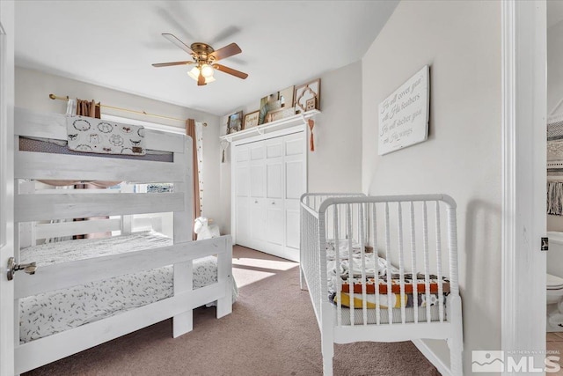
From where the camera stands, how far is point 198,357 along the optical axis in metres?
1.46

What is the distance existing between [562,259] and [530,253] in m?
1.37

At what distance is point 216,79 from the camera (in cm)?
306

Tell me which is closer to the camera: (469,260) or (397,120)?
(469,260)

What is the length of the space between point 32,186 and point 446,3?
11.6ft

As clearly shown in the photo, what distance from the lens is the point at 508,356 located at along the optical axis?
955 millimetres

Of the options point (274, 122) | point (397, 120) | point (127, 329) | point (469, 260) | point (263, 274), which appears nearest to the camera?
point (469, 260)

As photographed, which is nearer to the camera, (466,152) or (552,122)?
(466,152)

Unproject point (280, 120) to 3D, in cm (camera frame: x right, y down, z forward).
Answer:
(-2, -93, 331)

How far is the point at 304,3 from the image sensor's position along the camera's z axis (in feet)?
5.96

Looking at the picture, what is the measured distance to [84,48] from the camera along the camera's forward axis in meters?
2.36

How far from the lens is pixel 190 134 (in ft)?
13.2

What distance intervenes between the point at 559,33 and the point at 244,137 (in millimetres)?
3504

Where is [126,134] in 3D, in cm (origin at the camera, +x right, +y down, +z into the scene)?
(-94, -33, 146)

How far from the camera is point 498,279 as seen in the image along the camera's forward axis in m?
0.99

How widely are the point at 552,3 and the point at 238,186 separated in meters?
3.87

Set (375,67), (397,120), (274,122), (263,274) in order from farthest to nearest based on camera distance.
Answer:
(274,122) → (263,274) → (375,67) → (397,120)

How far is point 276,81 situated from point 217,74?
746mm

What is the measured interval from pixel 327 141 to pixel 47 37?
2.90 metres

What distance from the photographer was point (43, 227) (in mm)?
2422

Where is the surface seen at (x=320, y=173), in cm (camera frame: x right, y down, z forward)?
(49, -18, 303)

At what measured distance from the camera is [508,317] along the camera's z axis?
947mm

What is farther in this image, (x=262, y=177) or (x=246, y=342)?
(x=262, y=177)
